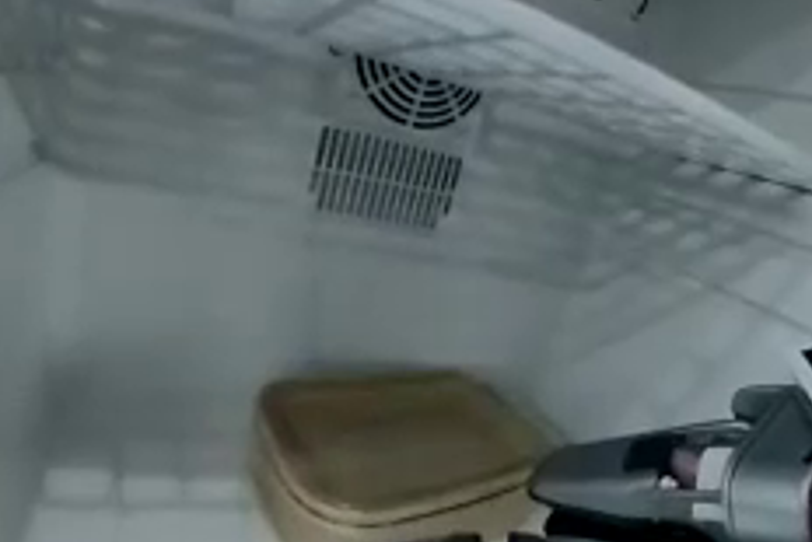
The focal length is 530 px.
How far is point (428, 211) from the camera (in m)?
0.323
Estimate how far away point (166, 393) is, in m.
0.275
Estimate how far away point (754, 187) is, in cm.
28.6
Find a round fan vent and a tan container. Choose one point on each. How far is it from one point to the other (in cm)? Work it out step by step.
Round fan vent: pixel (407, 96), depth: about 27.9 cm
Tan container: pixel (362, 463), depth: about 24.1 cm
Gap in the image plane: about 19.0 cm
Depth gap = 27.9 - 24.1 = 3.8 cm
Total distance = sqrt(gap in the image plane^2 + depth gap^2) = sqrt(19.0^2 + 3.8^2) = 19.4 cm
